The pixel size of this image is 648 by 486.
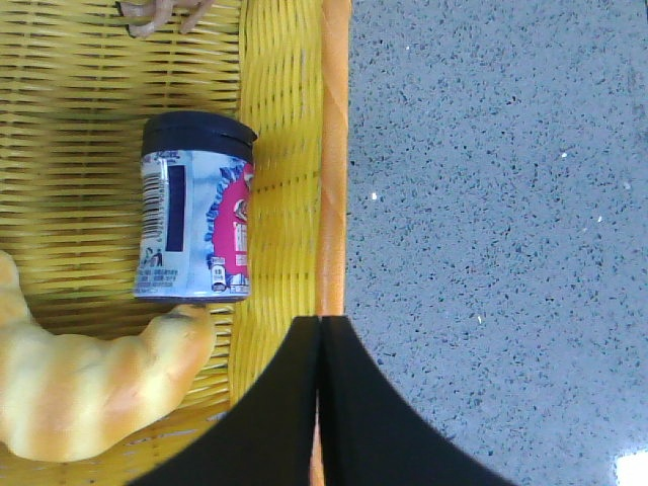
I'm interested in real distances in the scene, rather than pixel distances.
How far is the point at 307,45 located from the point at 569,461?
0.892 feet

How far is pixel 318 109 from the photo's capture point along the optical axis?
211 millimetres

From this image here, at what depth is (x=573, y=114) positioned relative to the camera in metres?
0.311

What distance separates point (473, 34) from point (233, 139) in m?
0.175

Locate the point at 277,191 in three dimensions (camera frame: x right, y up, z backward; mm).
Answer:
(-19, 18, -225)

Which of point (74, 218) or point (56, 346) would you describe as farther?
point (74, 218)

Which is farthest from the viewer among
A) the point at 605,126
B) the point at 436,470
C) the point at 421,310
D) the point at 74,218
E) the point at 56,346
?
the point at 605,126

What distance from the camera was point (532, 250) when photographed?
297 mm

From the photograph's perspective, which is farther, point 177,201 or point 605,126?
point 605,126

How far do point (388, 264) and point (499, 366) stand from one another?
0.087 m

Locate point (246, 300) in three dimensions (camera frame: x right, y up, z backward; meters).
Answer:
(-0.035, -0.033, -0.238)

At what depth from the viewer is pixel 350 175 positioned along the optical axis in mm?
276

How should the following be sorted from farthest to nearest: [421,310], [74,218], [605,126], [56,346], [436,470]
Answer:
[605,126]
[421,310]
[74,218]
[56,346]
[436,470]

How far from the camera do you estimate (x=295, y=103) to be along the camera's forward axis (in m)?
0.224

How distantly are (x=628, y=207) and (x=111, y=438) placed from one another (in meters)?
0.313

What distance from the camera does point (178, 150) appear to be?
206 millimetres

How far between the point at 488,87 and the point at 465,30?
0.121 ft

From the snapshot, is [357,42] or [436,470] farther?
[357,42]

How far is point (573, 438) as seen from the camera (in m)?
0.293

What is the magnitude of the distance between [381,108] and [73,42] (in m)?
0.161

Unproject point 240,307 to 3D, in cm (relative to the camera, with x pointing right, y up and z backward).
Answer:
(-3.9, -3.7, -24.1)

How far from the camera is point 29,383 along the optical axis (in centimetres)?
19.1

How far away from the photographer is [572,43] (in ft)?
1.040
